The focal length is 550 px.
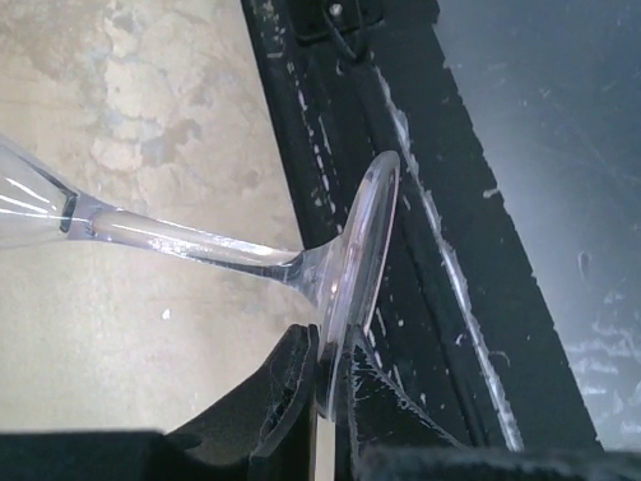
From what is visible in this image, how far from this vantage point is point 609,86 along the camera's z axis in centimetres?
37.4

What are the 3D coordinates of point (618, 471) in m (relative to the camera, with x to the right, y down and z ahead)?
(0.018, 0.014, 0.031)

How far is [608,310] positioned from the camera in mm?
320

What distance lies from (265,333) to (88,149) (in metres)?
0.195

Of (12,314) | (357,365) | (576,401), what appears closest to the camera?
(357,365)

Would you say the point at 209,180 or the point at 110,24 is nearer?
the point at 209,180

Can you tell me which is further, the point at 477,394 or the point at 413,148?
the point at 413,148

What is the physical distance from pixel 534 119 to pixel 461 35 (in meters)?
0.088

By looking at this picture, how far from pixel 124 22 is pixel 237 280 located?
24.5cm

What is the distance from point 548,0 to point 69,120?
1.231 feet

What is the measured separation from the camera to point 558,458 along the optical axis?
3.2 centimetres

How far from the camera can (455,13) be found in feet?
1.354

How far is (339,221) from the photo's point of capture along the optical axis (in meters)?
0.367

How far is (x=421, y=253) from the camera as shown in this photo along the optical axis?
34.9cm

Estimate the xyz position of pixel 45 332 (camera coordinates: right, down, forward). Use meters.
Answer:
(-0.178, 0.060, 0.367)

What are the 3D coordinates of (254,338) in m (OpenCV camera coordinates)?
(-0.041, 0.062, 0.349)

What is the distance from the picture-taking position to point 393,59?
0.402m

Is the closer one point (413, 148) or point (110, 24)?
point (413, 148)

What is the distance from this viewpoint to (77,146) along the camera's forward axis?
1.366 ft

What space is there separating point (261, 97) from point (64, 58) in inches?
6.59

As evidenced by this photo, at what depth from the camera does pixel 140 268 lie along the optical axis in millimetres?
375

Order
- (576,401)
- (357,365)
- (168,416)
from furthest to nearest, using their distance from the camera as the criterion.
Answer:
(168,416), (576,401), (357,365)

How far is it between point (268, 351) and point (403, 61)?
22.8 centimetres
